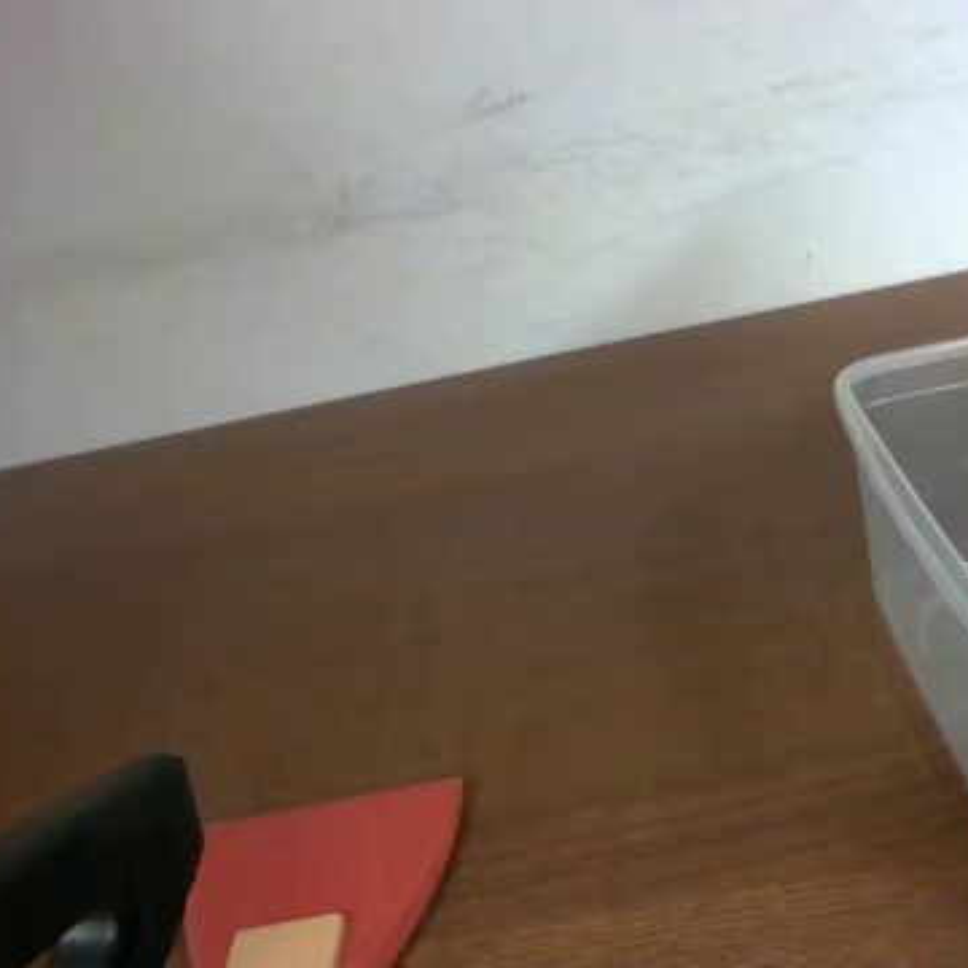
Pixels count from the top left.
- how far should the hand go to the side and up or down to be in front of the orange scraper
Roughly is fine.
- 10cm to the left / 17cm down
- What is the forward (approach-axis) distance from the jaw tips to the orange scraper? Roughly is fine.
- 13cm
